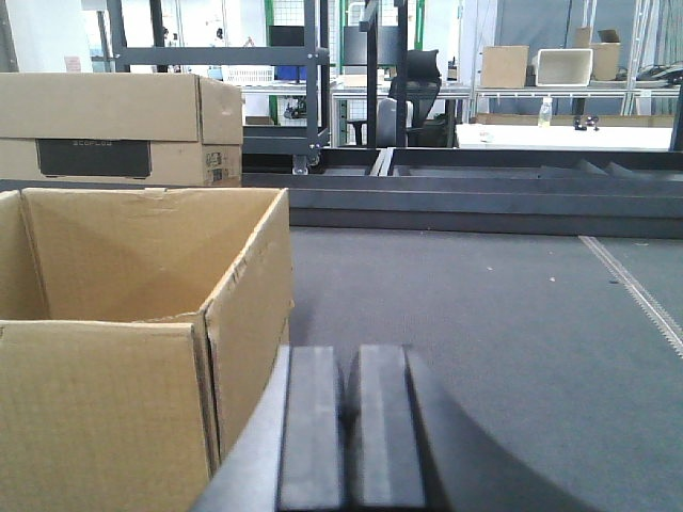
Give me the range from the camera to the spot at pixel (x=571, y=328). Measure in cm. That's 67.3 cm.
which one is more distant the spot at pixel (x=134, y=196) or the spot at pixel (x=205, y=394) I'd go with the spot at pixel (x=134, y=196).
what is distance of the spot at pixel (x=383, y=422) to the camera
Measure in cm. Somewhere near 8.2 cm.
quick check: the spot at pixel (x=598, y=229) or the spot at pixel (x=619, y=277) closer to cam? The spot at pixel (x=619, y=277).
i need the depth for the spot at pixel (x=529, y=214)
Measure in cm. It's about 97.3 cm away.
